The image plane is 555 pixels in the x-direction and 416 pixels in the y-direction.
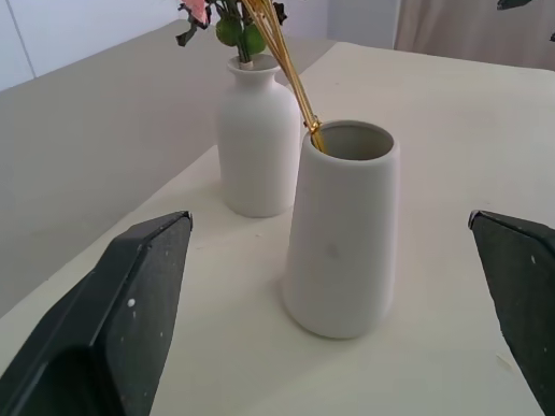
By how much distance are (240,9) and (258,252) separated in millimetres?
200

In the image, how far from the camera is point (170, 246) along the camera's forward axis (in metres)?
0.090

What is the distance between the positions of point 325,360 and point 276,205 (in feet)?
0.524

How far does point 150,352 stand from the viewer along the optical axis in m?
0.076

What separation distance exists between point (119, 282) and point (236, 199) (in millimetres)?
329

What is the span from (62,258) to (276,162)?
0.664 feet

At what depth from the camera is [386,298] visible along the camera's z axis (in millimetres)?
294

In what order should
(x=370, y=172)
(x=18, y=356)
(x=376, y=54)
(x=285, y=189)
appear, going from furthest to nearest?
(x=376, y=54)
(x=285, y=189)
(x=370, y=172)
(x=18, y=356)

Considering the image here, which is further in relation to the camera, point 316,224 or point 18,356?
point 316,224

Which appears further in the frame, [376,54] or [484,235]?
[376,54]

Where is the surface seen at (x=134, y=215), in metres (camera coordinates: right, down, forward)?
(-0.137, 0.007, 0.411)

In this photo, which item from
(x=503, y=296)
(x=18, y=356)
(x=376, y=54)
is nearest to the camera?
(x=18, y=356)

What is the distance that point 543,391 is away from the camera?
0.075 m

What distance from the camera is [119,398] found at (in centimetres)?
6.5

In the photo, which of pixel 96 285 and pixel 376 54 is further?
pixel 376 54

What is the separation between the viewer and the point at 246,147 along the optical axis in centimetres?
36.0

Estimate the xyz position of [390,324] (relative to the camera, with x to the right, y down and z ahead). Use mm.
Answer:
(82, 84, 305)

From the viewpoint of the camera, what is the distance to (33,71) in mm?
700

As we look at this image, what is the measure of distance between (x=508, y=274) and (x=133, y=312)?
73 mm

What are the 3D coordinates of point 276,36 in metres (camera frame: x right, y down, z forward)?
(0.000, -0.107, 0.261)

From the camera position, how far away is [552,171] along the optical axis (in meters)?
0.460

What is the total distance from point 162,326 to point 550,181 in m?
0.486

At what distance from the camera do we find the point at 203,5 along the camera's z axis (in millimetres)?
331
